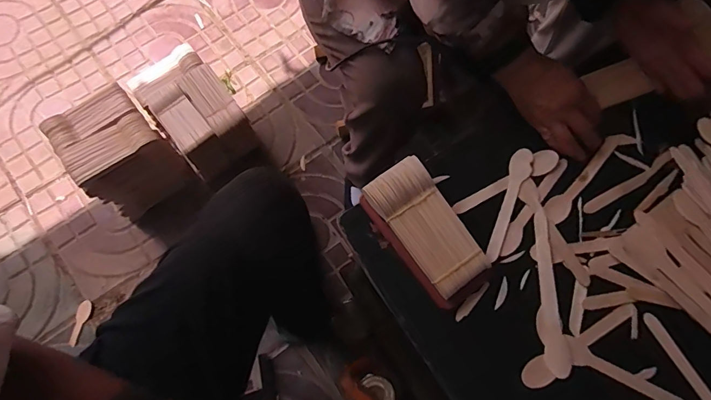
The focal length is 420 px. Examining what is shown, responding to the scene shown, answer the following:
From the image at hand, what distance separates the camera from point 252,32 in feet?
3.725

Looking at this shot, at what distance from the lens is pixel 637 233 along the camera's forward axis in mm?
521

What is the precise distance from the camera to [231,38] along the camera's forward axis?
1124 millimetres

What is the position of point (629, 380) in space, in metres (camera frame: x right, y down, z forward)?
(0.307, 0.203, 0.471)

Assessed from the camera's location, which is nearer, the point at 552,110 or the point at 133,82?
the point at 552,110

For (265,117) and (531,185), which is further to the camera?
(265,117)

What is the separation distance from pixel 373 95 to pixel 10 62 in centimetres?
113.5

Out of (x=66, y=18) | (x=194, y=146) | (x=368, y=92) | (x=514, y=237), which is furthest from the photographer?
(x=66, y=18)

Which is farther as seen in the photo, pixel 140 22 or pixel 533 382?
pixel 140 22

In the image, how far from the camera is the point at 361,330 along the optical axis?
707 millimetres

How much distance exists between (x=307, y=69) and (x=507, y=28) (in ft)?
2.220

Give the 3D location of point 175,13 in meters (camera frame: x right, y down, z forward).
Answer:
(-0.499, -0.518, 1.167)

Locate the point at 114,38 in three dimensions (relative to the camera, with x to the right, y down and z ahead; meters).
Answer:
(-0.663, -0.443, 1.151)

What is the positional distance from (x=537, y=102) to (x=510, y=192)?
0.119 metres

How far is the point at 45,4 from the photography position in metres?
1.219

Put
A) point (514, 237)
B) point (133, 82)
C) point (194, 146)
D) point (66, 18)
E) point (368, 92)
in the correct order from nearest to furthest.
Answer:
1. point (514, 237)
2. point (368, 92)
3. point (194, 146)
4. point (133, 82)
5. point (66, 18)

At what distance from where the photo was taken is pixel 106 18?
1.185 meters

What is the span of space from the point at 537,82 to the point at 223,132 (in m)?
0.587

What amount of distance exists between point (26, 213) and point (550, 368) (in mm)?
1165

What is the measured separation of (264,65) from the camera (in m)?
1.101

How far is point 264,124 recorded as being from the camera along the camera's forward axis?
104.6cm

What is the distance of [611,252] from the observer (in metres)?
0.515

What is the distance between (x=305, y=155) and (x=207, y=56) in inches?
15.59
